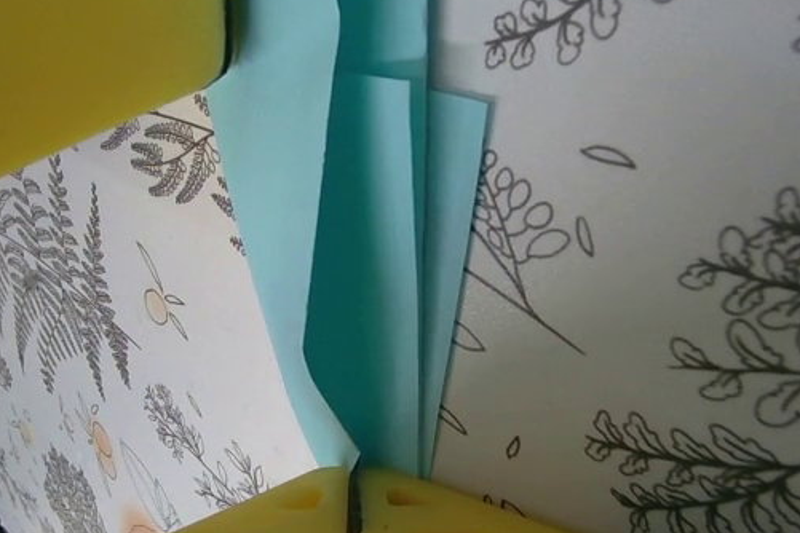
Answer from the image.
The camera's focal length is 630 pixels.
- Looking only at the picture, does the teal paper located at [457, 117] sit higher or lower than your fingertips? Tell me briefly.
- The teal paper located at [457, 117] is higher in the picture.
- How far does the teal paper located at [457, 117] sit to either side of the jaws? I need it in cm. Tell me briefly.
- About 1.1 cm to the right.
